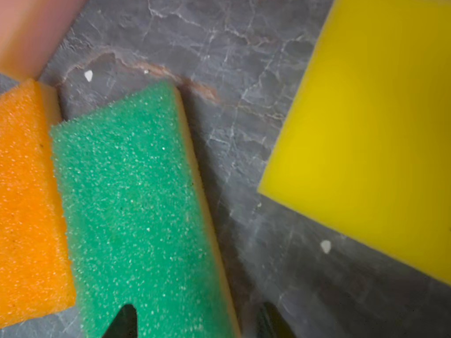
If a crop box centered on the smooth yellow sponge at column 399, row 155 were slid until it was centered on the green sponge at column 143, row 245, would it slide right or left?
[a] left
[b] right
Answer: [a] left
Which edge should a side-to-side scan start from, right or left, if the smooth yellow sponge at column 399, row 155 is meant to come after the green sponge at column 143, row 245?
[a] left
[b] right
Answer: [a] left
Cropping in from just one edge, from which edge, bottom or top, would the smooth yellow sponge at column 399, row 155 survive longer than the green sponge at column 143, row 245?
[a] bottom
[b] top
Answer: [a] bottom
